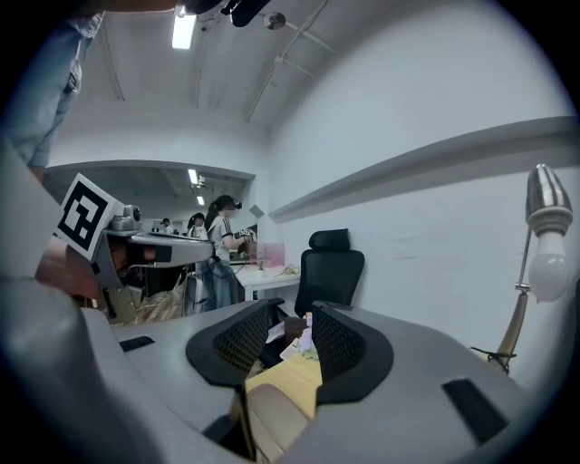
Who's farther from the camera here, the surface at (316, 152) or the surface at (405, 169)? surface at (316, 152)
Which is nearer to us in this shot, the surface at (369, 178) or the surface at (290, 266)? surface at (369, 178)
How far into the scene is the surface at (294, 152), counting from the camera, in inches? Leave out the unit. 54
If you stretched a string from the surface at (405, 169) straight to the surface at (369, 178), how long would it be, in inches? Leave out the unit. 9
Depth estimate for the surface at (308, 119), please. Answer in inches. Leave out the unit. 46
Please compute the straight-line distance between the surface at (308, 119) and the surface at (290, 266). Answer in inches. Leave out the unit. 59
